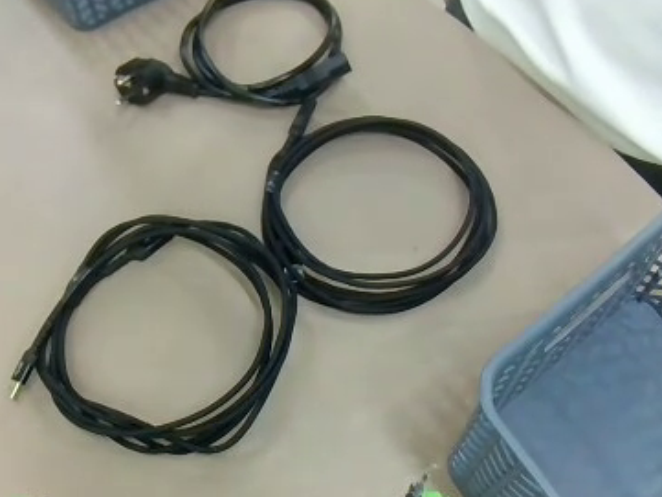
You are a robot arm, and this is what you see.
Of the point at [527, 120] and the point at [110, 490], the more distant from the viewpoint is the point at [527, 120].
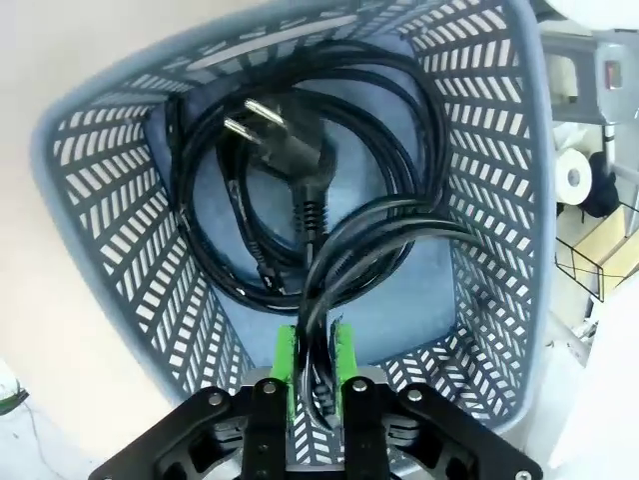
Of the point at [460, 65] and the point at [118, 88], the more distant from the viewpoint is the point at [460, 65].
